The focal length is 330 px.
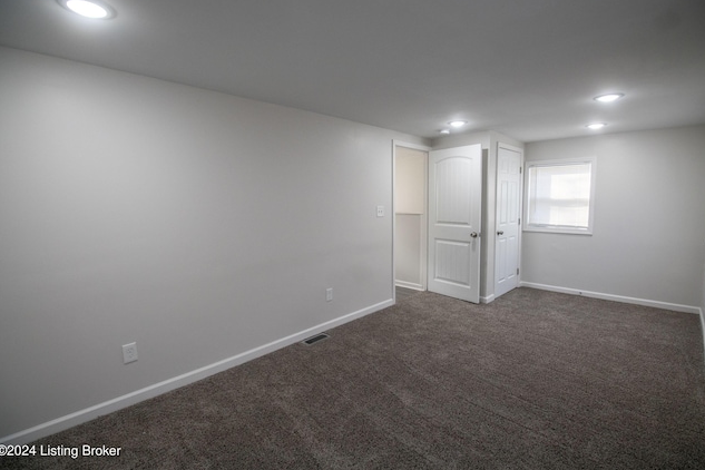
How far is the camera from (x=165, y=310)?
7.77ft

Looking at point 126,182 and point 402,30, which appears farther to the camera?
point 126,182

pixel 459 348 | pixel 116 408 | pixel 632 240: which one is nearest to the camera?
pixel 116 408

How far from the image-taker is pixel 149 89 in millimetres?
2226

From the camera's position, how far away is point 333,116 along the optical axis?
333 cm

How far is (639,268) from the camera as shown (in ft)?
13.5

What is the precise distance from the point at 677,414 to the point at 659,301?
2.62 m

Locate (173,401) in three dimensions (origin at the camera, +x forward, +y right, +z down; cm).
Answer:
(227, -122, 113)

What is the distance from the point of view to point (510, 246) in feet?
15.6

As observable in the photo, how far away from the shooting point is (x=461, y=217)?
430 cm

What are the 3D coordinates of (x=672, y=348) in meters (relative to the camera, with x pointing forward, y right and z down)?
(2.99, 2.85, 1.01)

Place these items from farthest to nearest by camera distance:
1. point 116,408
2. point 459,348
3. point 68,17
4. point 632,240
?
1. point 632,240
2. point 459,348
3. point 116,408
4. point 68,17

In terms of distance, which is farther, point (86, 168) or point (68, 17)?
point (86, 168)

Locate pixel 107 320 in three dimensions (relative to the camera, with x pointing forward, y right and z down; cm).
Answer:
(214, -157, 54)

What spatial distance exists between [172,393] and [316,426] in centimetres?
112

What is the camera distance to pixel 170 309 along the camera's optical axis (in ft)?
7.85

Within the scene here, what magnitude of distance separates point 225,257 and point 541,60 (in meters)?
2.55

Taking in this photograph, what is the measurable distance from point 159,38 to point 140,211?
3.54 ft

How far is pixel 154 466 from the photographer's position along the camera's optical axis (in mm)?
1714

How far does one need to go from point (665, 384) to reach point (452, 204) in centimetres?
264

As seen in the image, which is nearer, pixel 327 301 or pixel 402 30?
pixel 402 30

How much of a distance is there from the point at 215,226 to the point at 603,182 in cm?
463

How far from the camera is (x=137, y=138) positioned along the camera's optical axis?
7.18ft
